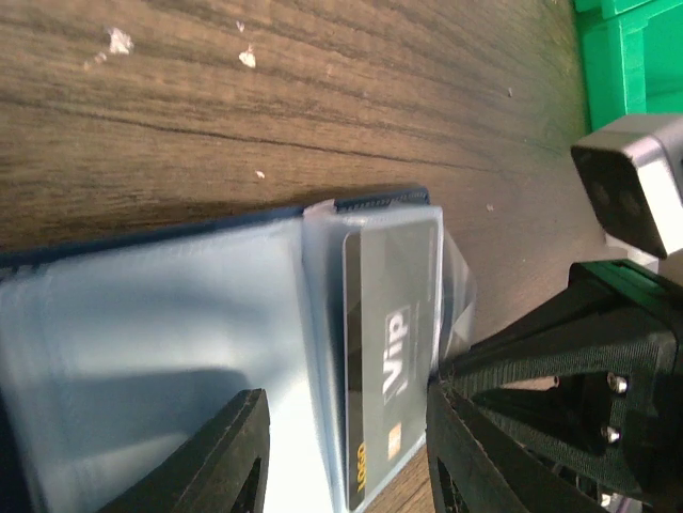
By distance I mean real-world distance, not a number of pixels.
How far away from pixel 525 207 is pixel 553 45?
0.14m

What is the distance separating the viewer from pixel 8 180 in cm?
7.3

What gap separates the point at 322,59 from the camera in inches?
5.16

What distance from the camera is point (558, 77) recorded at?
32.5 centimetres

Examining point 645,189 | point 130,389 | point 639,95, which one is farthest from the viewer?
point 639,95

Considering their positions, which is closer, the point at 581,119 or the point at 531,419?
the point at 531,419

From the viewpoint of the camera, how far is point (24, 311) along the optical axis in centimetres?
7.1

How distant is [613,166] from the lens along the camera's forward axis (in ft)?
0.45

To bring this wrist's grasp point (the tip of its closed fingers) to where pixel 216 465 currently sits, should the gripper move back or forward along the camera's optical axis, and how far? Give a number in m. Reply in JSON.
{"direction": "back", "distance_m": 0.034}

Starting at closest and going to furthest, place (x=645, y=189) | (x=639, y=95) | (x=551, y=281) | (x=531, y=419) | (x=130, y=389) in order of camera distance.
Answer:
(x=130, y=389) → (x=645, y=189) → (x=531, y=419) → (x=551, y=281) → (x=639, y=95)

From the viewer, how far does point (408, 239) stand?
0.14m

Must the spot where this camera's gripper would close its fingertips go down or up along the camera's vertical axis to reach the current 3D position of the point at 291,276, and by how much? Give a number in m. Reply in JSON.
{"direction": "up", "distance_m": 0.030}

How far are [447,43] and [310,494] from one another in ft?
0.63

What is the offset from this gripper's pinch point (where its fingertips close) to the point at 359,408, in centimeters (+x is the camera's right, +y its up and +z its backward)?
(0.3, -1.0, -3.0)

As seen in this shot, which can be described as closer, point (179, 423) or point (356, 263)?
point (179, 423)

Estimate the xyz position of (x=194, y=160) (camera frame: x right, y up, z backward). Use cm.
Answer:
(-3.6, 2.4, -9.9)

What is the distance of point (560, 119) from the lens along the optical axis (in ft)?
1.08

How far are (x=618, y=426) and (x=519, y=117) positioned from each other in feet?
0.62

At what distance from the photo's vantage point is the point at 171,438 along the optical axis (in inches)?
3.57

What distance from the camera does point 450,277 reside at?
181 millimetres

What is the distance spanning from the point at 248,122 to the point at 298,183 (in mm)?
22

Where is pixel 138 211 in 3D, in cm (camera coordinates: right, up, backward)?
(-4.5, 1.1, -9.0)

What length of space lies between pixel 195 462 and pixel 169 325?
0.04m

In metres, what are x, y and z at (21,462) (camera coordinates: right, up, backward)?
(-0.056, -0.035, -0.071)

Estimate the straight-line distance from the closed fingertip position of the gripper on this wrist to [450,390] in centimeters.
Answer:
2.4

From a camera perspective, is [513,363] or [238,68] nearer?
[238,68]

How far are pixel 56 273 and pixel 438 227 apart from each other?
11.6cm
